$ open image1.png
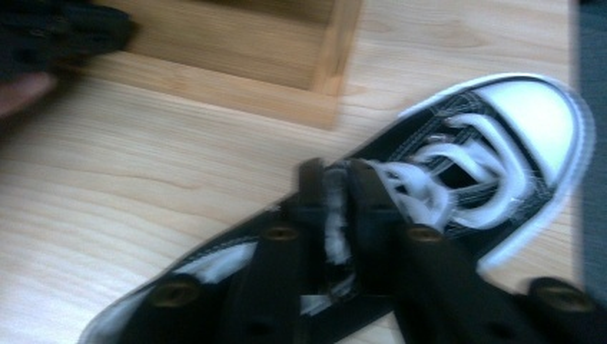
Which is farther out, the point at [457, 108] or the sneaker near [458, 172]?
That's the point at [457, 108].
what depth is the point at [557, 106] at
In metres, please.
Maybe 0.160 m.
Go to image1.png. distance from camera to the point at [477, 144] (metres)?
About 0.147 m.
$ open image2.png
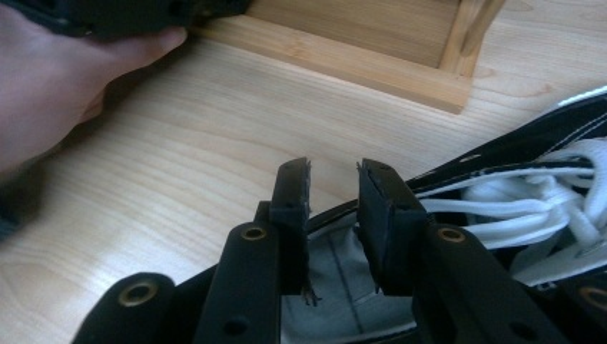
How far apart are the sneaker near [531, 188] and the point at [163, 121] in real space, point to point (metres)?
That's roughly 0.202 m.
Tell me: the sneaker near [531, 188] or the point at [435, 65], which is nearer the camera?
The nearer one is the sneaker near [531, 188].
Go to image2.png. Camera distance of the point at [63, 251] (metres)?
That's 0.184 m.
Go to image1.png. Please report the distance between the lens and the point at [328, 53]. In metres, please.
Its depth is about 0.214 m.
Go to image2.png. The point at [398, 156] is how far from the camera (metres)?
It's roughly 0.184 m from the lens.
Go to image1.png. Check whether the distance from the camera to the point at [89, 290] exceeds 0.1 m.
Yep.
